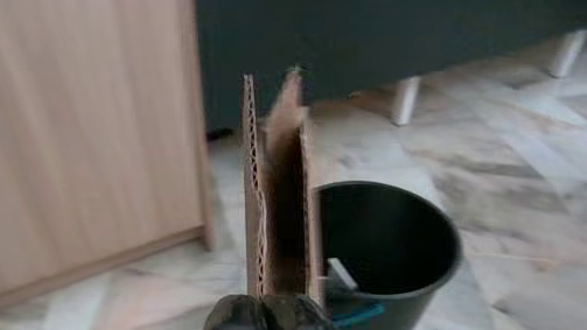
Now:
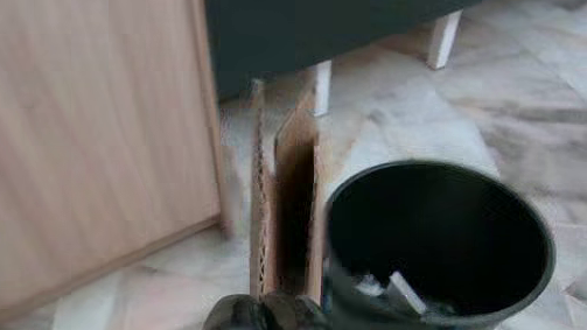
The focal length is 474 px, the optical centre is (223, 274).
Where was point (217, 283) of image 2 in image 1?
[198, 286]
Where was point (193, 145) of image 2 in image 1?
[182, 161]
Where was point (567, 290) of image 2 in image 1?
[494, 306]
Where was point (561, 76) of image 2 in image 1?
[504, 139]
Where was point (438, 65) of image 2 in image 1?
[400, 122]
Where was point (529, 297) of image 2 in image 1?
[439, 282]
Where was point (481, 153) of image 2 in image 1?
[431, 193]
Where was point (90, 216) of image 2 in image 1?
[91, 213]
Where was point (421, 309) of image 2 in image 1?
[353, 285]
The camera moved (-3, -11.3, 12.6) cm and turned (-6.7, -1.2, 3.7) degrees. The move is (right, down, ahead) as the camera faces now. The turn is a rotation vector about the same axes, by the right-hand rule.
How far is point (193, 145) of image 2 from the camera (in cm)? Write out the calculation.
In image 1: (182, 161)
Lens distortion: small
With the camera's turn undone = (182, 161) rotated by (6.7, 1.2, -3.7) degrees = (181, 103)
Disparity in y = 103 - 145 = -42 px
Pixels from centre = 103 - 274 = -171 px
Depth = (focal length * move down - pixels from centre * move ahead) / disparity = (474 * (-11.3) - (-171) * 12.6) / (-42) = (-5356.2 - (-2154.6)) / (-42) = -3201.6 / (-42) = 76.2 cm
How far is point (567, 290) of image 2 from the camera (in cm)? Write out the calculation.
In image 1: (494, 306)
Lens distortion: small
With the camera's turn undone = (494, 306) rotated by (6.7, 1.2, -3.7) degrees = (507, 232)
Disparity in x = 507 - 567 = -60 px
Pixels from centre = 507 - 223 = 284 px
Depth = (focal length * move right - pixels from centre * move ahead) / disparity = (474 * (-3) - 284 * 12.6) / (-60) = (-1422 - 3578.4) / (-60) = -5000.4 / (-60) = 83.3 cm
